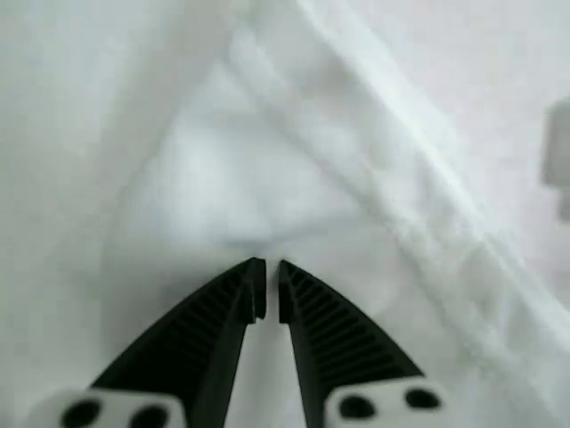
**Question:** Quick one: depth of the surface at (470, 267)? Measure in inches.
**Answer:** The depth is 5.5 inches.

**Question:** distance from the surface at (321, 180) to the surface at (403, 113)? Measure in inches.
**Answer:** My estimate is 1.3 inches.

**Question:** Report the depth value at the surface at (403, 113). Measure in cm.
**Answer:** Depth: 12.3 centimetres.

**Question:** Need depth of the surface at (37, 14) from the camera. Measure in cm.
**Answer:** It's 11.6 centimetres away.

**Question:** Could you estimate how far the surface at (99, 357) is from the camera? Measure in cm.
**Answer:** Close to 15.2 centimetres.

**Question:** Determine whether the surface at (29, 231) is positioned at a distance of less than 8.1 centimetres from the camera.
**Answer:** no

